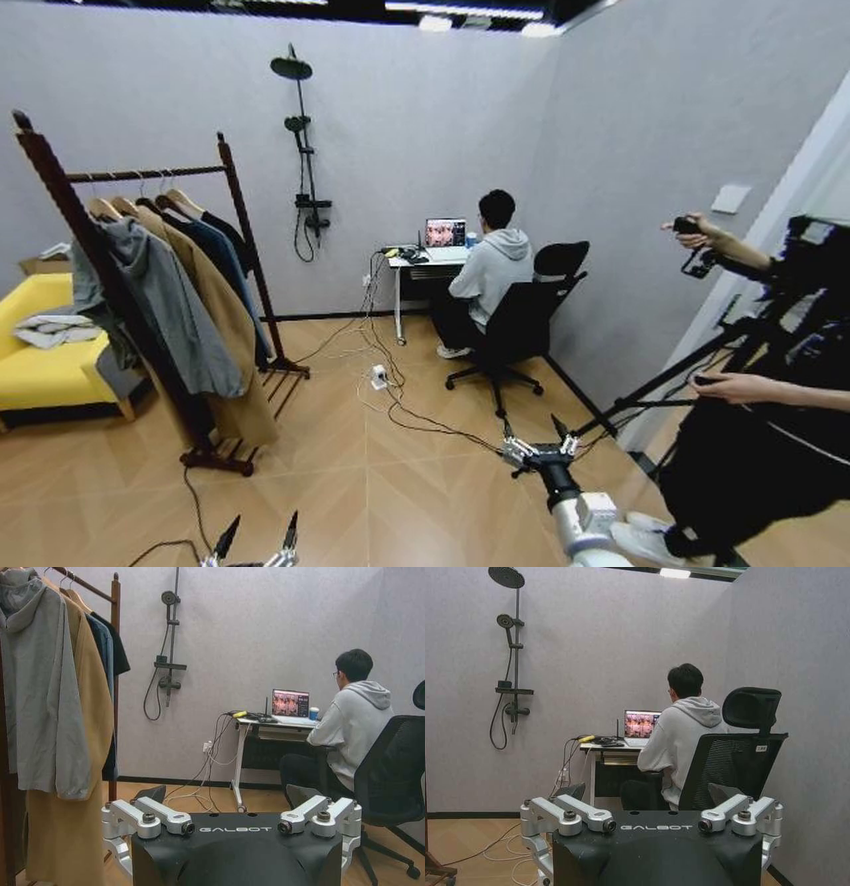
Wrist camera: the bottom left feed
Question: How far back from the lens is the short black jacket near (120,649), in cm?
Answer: 104.4 cm

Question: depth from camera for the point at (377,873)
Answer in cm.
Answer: 151.0 cm

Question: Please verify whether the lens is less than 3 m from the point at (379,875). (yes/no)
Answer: yes

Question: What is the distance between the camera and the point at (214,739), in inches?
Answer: 96.2 in

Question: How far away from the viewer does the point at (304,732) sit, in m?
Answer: 2.015 m

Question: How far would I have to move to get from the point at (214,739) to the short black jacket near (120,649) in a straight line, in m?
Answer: 1.508 m

